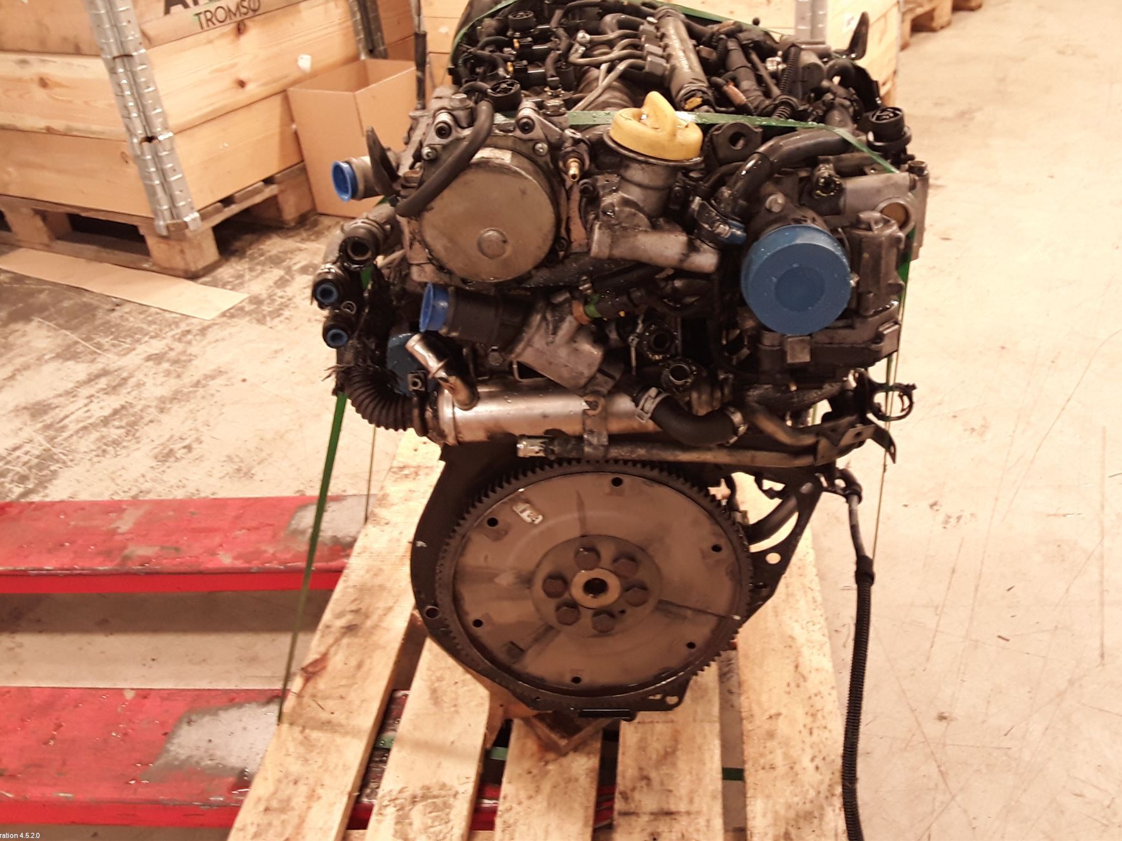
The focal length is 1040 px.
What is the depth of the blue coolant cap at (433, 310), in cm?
82.3
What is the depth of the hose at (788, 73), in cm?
92.4
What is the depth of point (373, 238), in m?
0.795
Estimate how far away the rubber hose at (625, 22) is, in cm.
104.9
